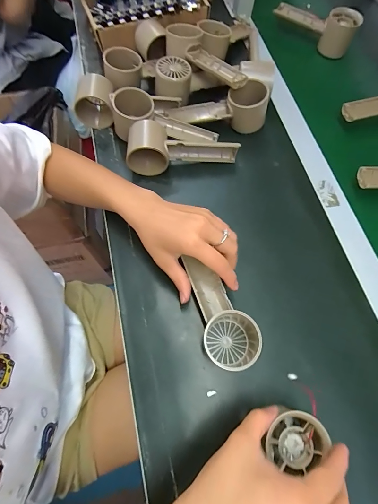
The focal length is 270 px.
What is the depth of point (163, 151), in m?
0.37
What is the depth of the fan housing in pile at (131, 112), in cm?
40.8
